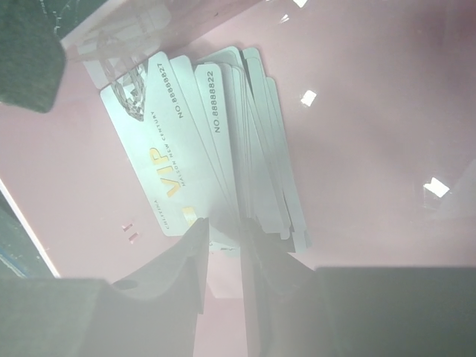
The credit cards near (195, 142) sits 37 mm from the gripper's fingertips.
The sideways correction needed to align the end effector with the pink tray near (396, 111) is 72 mm right.
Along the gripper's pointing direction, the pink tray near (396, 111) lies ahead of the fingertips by 15 mm.
